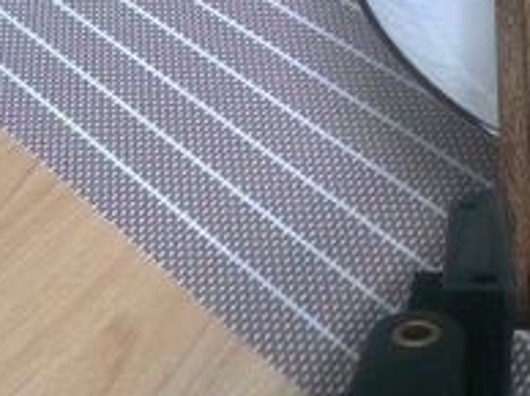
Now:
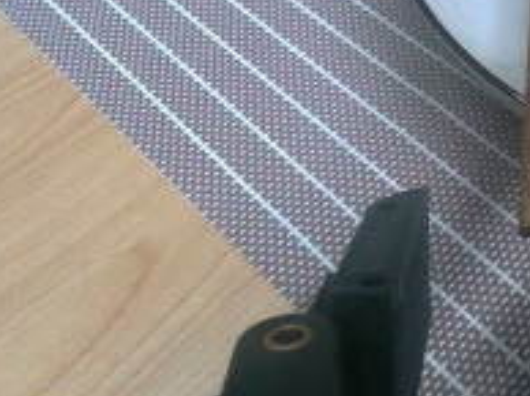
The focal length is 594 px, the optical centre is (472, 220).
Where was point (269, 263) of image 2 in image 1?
[253, 330]
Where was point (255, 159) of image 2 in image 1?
[229, 216]
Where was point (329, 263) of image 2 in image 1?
[317, 324]
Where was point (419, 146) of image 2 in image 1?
[400, 184]
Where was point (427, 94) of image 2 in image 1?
[403, 125]
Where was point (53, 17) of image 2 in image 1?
[1, 80]
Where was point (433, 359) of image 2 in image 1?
out of view
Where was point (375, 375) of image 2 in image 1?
on the gripper
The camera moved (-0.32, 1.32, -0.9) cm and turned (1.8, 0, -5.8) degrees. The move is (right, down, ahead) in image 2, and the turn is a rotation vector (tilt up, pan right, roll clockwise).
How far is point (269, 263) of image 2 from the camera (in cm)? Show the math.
Match in image 1: (253, 330)
Lens distortion: small
Corrected for the turn = (253, 330) rotated by (-1.8, 0, 5.8) degrees = (241, 326)
Shift in y = 326 − 263 = 63 px
Pixels from centre = 326 − 220 = 106 px
Depth = (focal length × move down − pixels from centre × move ahead) ÷ shift = (594 × 1.32 − 106 × (-0.9)) ÷ 63 = (784.08 − (-95.4)) ÷ 63 = 879.48 ÷ 63 = 14.0 cm
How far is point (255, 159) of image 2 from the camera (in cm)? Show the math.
Match in image 1: (229, 216)
Lens distortion: small
Corrected for the turn = (229, 216) rotated by (-1.8, 0, 5.8) degrees = (230, 210)
Shift in y = 210 − 159 = 51 px
Pixels from centre = 210 − 220 = -10 px
Depth = (focal length × move down − pixels from centre × move ahead) ÷ shift = (594 × 1.32 − (-10) × (-0.9)) ÷ 51 = (784.08 − 9) ÷ 51 = 775.08 ÷ 51 = 15.2 cm
